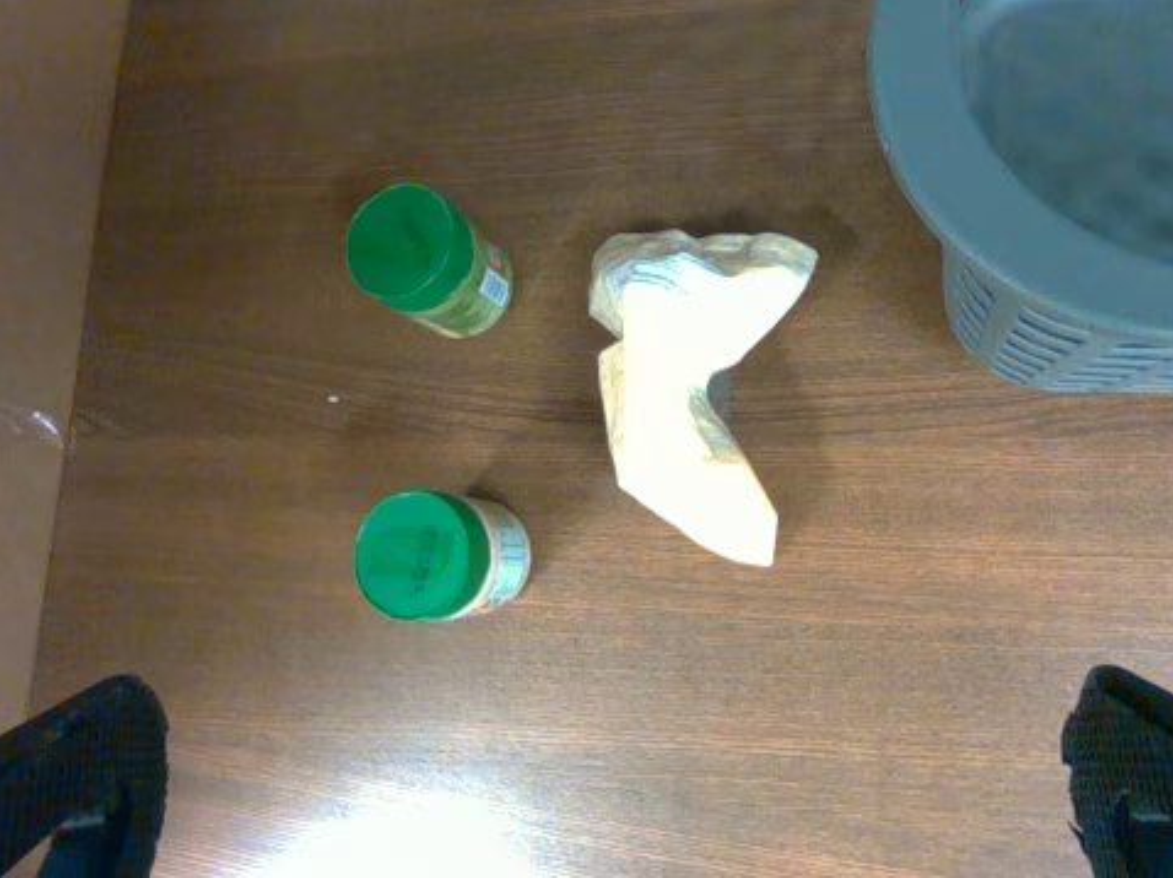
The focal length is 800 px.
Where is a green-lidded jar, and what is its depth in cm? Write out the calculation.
Location: (428, 266)
Opposite edges: (363, 205), (490, 325)
Span in pixels = sqrt((490 - 363)^2 + (325 - 205)^2) = 175 px
Real span: about 9.6 cm
Depth = focal length * real span / span in pixels = 800 * 9.6 / 175 = 43.9 cm
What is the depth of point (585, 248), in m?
0.50
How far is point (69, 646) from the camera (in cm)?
54.0
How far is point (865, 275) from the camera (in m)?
0.45
